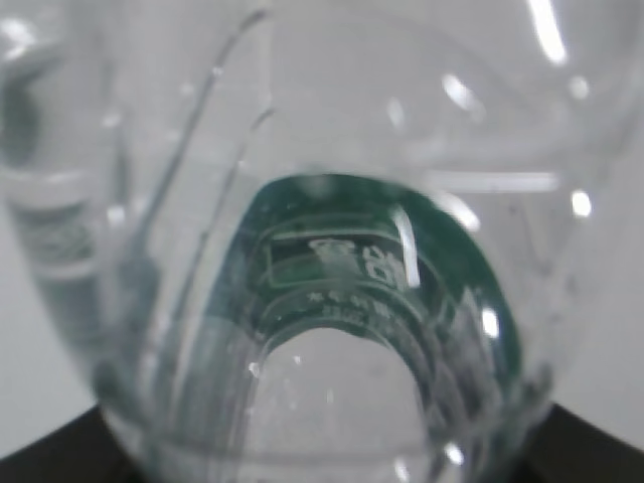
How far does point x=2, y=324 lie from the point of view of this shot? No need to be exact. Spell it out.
twelve inches

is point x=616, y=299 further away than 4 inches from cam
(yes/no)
yes

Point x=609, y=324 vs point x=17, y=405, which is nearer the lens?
point x=609, y=324

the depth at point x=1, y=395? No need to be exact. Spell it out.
twelve inches

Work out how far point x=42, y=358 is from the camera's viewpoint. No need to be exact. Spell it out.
fourteen inches

